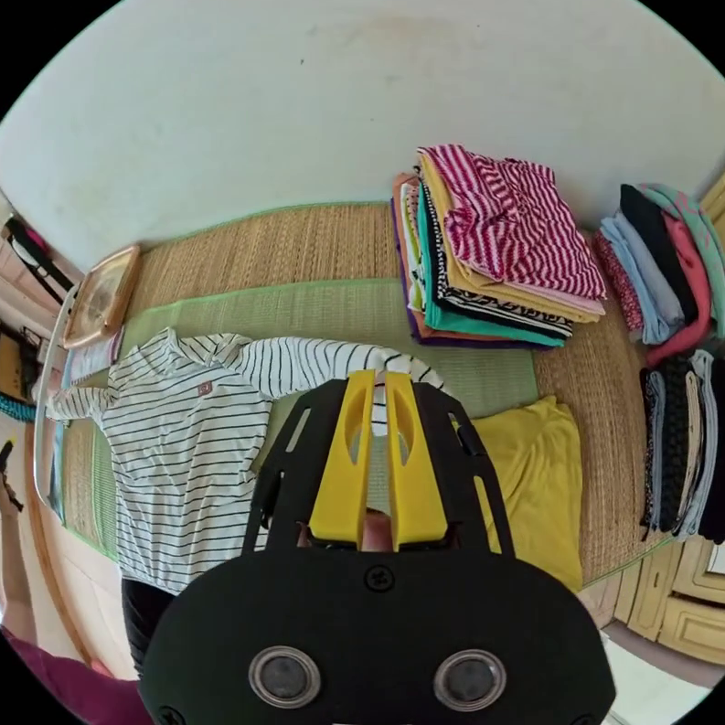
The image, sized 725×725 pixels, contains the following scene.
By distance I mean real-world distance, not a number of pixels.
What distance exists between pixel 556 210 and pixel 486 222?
27.7cm

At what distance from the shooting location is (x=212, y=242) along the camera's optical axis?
0.747m

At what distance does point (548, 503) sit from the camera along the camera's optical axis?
0.376 m

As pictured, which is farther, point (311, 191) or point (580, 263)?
point (311, 191)

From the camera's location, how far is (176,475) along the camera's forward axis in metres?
0.475

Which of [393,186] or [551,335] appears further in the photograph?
[393,186]

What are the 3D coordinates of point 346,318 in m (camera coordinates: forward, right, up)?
(0.612, -0.040, 0.106)

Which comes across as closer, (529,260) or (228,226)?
(529,260)

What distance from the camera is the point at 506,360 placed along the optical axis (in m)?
0.541

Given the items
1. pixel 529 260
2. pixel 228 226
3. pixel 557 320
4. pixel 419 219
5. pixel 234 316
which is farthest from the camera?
pixel 228 226

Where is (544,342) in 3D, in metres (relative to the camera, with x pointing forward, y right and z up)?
(0.482, 0.406, 0.052)

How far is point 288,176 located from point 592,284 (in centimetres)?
82.9

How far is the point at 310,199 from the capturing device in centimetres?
73.5

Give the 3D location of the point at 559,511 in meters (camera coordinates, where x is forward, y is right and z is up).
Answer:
(0.368, 0.405, -0.303)

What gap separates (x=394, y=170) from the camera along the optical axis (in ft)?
2.089

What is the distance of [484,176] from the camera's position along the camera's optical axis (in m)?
0.372

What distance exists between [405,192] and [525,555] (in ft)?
2.970

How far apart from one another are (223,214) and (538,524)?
4.081 ft

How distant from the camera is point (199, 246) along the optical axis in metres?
0.751

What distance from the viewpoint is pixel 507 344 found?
53.6 cm

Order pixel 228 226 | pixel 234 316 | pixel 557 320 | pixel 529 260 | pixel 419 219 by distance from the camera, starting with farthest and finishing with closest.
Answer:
1. pixel 228 226
2. pixel 234 316
3. pixel 419 219
4. pixel 557 320
5. pixel 529 260

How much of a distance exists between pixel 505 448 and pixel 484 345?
240mm

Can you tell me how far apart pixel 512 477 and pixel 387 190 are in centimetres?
84.7
